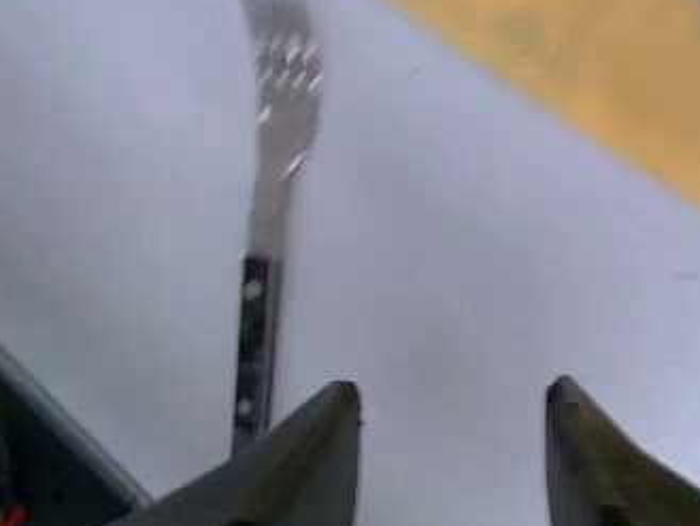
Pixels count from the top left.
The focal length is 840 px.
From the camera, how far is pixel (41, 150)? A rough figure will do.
35 cm
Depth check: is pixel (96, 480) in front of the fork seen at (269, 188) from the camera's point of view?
No
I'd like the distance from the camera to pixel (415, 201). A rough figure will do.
27 cm
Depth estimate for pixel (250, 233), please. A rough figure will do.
30 cm
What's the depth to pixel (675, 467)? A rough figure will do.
24 cm
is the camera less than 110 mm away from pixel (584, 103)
No
